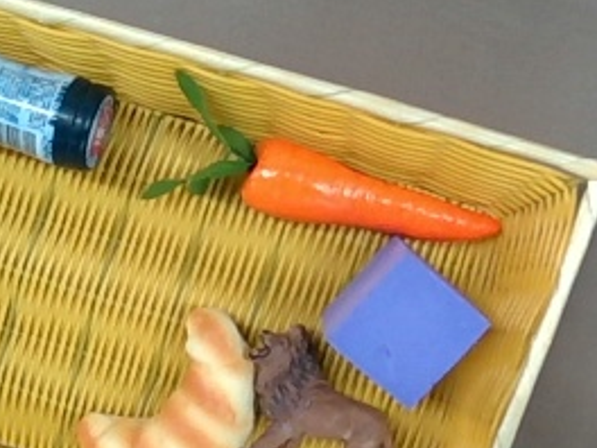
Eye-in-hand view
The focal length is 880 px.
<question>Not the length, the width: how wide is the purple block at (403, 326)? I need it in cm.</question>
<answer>6.7 cm, roughly.</answer>
